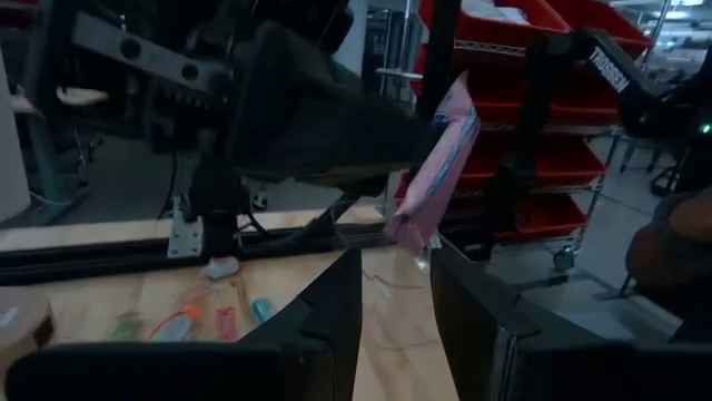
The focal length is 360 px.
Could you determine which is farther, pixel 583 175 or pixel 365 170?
pixel 583 175

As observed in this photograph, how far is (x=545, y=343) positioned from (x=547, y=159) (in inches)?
89.02

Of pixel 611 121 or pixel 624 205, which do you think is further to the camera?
pixel 624 205

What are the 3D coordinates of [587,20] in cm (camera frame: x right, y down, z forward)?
(124.7, -99.4, 193.6)

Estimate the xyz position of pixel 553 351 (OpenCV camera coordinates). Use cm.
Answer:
(2.7, 2.0, 4.9)

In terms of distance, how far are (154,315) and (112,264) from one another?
13.9 centimetres

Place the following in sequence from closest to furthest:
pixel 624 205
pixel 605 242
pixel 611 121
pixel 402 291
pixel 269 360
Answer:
1. pixel 269 360
2. pixel 402 291
3. pixel 611 121
4. pixel 605 242
5. pixel 624 205

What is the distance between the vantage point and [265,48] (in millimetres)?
134

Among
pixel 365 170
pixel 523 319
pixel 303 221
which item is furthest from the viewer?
pixel 303 221

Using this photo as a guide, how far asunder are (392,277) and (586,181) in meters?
1.979

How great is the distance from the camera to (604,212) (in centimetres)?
361.9

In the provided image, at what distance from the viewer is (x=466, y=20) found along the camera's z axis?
147.4 cm

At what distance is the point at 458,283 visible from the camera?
8.1cm

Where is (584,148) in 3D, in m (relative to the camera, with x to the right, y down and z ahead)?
(1.325, -0.322, 2.093)

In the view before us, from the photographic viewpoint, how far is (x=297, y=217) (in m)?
0.769

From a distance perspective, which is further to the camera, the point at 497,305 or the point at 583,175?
the point at 583,175

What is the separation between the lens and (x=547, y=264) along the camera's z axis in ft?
8.128

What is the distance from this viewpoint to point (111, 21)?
116 millimetres

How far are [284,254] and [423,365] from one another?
313 mm

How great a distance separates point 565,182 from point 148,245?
2.130m

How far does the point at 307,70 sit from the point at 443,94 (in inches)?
20.66

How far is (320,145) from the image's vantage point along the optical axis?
13.5cm

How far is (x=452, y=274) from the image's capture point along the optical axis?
8.5cm
